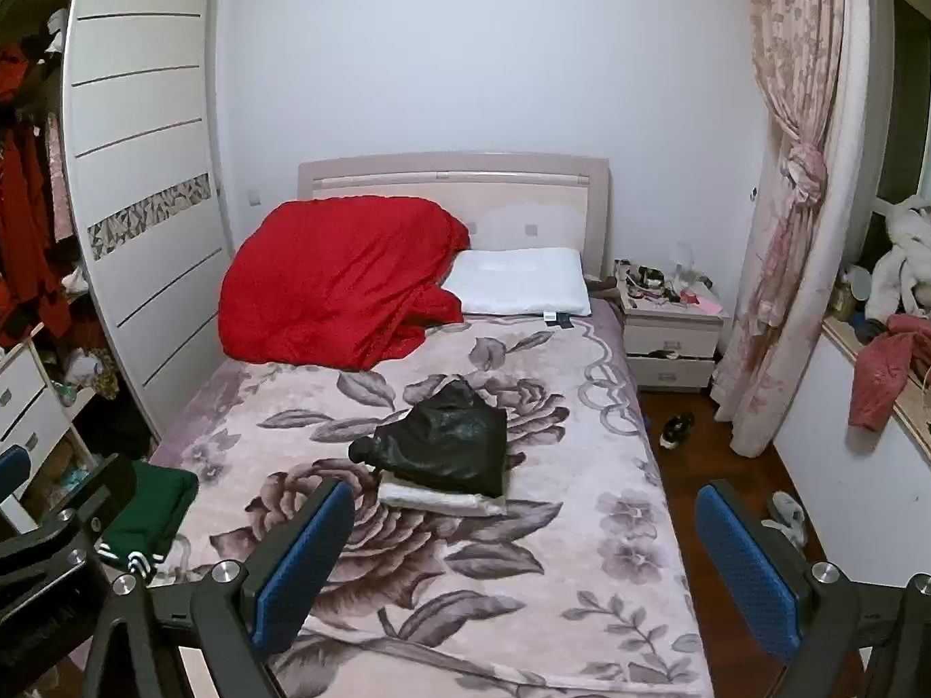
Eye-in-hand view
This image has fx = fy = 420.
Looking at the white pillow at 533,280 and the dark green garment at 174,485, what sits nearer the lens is the dark green garment.
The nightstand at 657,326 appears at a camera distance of 1.655 meters.
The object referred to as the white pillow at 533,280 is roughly 0.540 meters long.
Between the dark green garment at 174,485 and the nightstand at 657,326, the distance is 1.748 meters.
